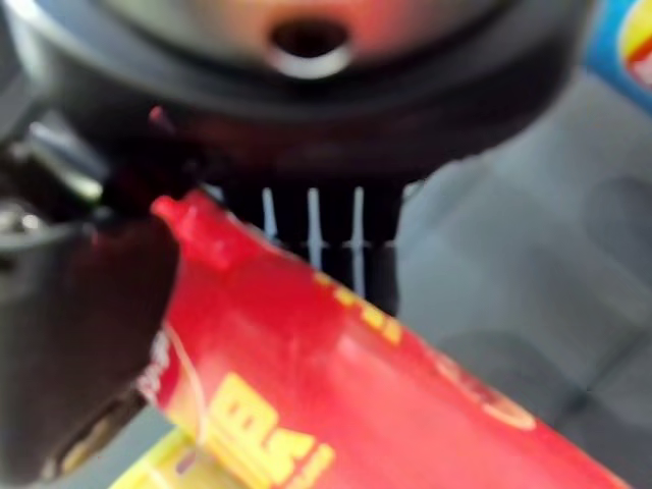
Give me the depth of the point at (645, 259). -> Close to 23.0 centimeters.
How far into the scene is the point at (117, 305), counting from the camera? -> Depth: 6.3 centimeters.
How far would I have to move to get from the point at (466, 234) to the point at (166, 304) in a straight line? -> 25.1 centimeters
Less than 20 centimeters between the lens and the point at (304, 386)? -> Yes
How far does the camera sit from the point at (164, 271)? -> It's roughly 7.0 centimeters from the lens.
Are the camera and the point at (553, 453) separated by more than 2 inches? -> Yes
